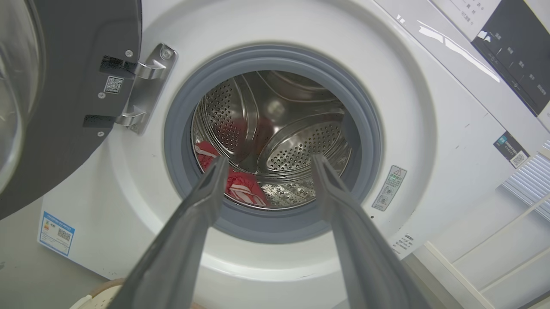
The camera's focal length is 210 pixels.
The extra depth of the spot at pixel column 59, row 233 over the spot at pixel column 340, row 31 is 0.143 metres.
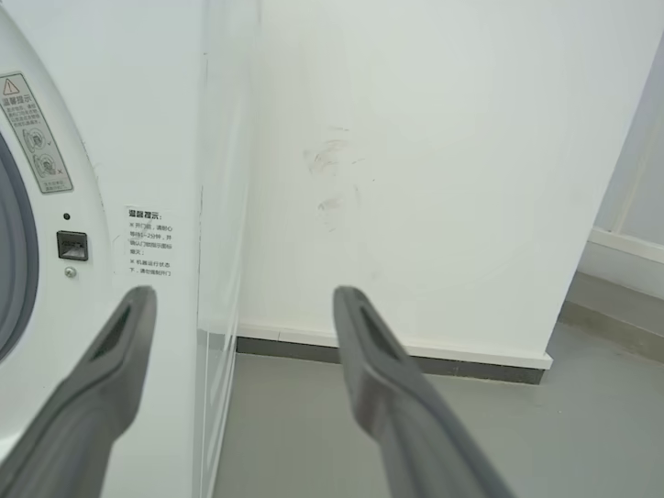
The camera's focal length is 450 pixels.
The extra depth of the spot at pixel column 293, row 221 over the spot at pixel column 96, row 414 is 0.875 metres.
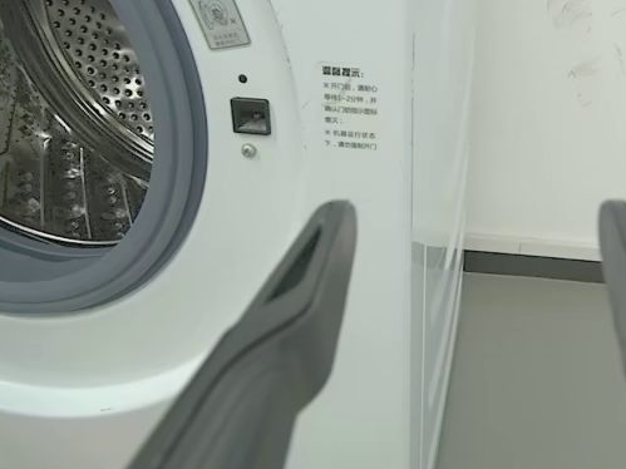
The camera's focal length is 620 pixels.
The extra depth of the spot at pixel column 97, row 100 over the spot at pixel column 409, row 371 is 0.467 metres.
